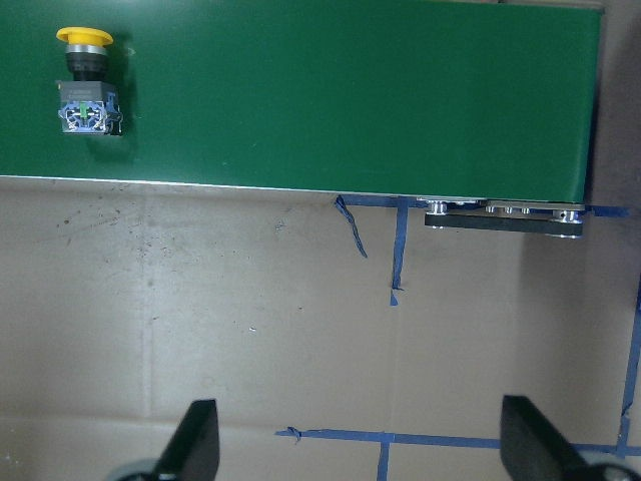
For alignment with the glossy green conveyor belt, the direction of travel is right.
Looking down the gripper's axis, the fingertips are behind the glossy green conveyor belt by 22.7 cm.
